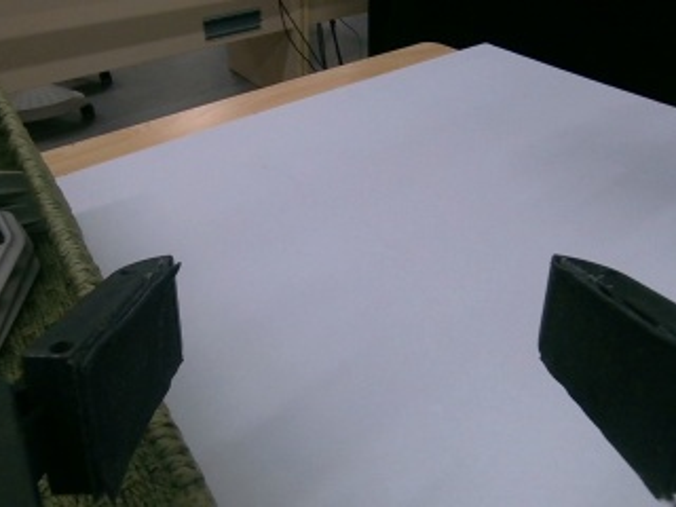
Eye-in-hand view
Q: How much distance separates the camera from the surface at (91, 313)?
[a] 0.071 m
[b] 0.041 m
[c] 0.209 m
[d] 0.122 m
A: a
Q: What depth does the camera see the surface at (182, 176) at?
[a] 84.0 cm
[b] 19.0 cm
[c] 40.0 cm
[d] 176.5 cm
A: c
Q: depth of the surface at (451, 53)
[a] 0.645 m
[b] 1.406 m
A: a
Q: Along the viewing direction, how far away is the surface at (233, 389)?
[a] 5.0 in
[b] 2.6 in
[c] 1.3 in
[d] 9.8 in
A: d
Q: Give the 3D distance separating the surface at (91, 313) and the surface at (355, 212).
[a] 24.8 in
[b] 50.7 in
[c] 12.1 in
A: c
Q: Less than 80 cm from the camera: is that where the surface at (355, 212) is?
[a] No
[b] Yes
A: b
